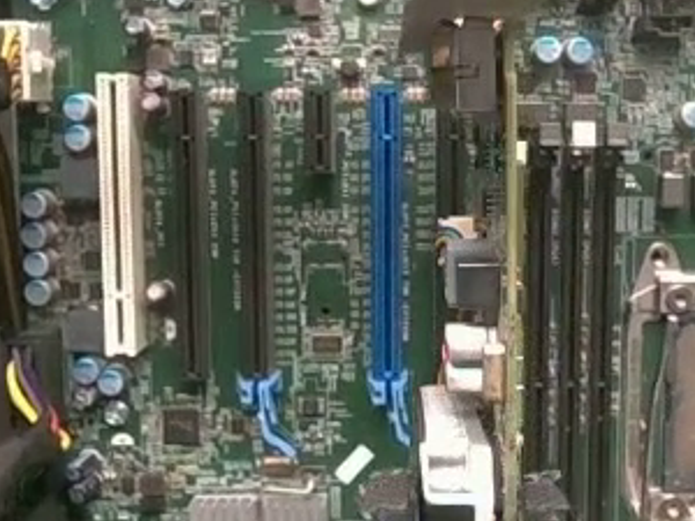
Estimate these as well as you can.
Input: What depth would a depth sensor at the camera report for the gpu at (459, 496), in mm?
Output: 130
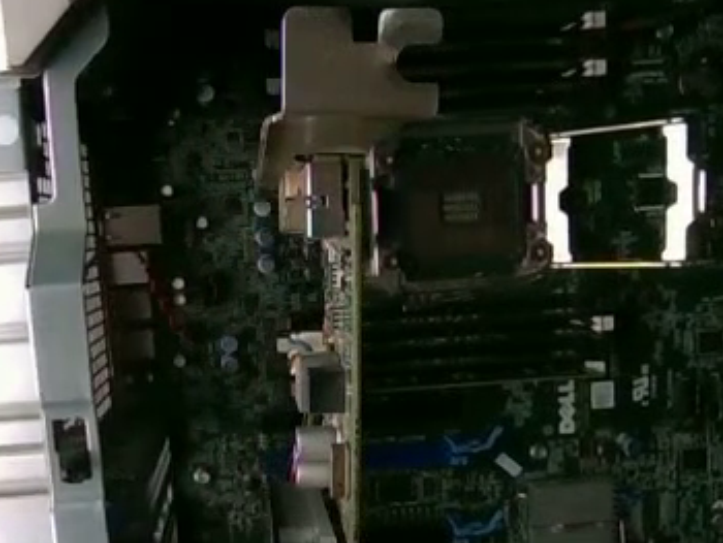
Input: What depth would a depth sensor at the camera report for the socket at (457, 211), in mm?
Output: 391
